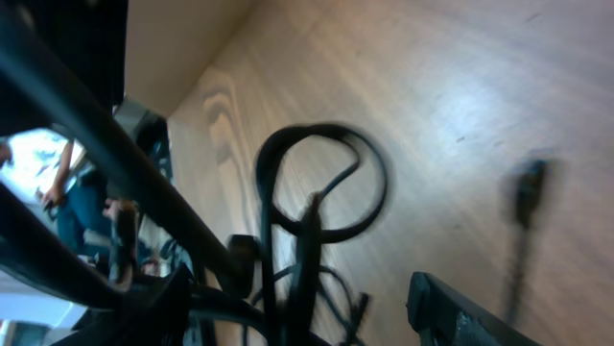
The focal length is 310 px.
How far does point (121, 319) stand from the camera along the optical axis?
63 millimetres

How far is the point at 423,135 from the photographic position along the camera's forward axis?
1.078 feet

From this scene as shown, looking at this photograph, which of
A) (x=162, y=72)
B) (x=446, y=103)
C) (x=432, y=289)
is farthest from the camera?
(x=162, y=72)

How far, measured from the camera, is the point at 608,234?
0.696 ft

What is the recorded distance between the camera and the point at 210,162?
602mm

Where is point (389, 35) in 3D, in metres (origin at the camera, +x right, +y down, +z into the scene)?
(0.114, -0.181, 0.409)

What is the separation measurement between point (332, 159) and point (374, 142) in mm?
60

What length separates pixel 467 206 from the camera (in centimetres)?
27.7

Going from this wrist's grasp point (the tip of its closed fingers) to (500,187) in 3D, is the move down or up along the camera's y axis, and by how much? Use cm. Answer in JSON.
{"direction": "up", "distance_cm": 2.1}

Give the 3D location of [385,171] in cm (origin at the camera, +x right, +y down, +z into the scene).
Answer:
(9.0, -0.1, 34.4)

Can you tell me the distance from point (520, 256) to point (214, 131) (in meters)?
0.55

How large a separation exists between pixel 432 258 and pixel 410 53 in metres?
0.24

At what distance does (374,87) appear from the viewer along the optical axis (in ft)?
1.29

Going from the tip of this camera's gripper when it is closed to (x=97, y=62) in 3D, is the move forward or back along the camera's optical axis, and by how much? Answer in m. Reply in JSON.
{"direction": "forward", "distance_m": 0.043}

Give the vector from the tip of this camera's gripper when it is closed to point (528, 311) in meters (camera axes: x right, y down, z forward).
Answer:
(0.165, 0.067, 0.131)

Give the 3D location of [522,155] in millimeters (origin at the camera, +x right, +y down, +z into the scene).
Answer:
(186, -14, 262)

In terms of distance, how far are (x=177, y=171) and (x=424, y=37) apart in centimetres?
55.3

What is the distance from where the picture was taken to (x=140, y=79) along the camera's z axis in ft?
2.44

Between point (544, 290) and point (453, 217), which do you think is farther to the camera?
point (453, 217)

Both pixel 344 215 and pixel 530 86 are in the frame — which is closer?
pixel 530 86

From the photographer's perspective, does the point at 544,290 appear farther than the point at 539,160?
No

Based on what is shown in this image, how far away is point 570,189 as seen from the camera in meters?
0.23

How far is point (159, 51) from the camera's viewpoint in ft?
2.34

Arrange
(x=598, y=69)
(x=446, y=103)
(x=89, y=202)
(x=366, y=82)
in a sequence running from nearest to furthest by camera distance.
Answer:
(x=598, y=69) → (x=446, y=103) → (x=366, y=82) → (x=89, y=202)

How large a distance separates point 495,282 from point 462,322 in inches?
8.64

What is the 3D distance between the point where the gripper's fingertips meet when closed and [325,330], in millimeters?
266

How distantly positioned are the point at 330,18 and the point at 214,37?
0.35 m
